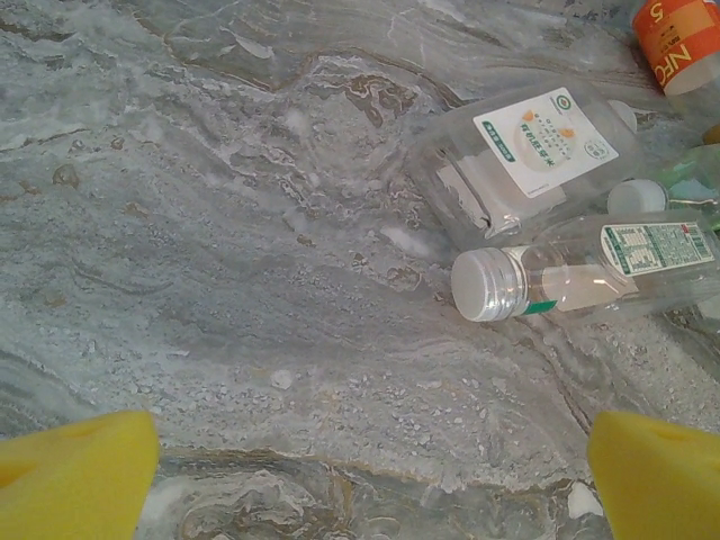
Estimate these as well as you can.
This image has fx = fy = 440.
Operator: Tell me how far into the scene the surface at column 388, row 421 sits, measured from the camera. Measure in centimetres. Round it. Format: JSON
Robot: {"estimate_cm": 24}
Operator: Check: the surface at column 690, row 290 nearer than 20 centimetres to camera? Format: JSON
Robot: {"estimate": false}
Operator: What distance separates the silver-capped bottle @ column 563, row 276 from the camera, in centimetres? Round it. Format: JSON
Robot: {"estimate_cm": 24}
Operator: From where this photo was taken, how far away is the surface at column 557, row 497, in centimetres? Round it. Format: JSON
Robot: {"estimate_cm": 24}
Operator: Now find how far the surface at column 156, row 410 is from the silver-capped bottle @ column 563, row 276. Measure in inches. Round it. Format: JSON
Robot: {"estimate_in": 9}
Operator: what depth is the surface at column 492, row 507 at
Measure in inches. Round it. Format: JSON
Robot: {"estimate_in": 9}
